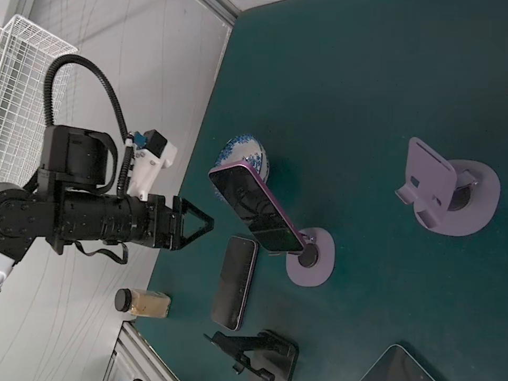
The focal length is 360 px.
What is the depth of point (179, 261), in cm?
76.7
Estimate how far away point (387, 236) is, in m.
0.458
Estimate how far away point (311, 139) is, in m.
0.585
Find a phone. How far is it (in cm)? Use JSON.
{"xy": [238, 181], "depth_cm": 42.3}
